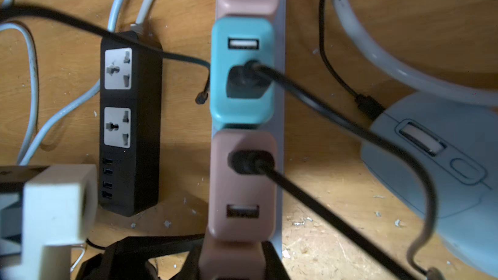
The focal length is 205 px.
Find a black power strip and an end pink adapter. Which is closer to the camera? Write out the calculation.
Black power strip: at (132, 124), depth ≈ 18.1 cm
End pink adapter: at (230, 260), depth ≈ 7.1 cm
Comparison: 7.1 < 18.1
Closer to the camera: end pink adapter
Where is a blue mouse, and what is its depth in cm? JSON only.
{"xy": [451, 178], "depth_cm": 9.9}
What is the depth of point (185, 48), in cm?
19.2
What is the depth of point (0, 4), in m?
0.32
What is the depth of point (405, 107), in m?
0.12
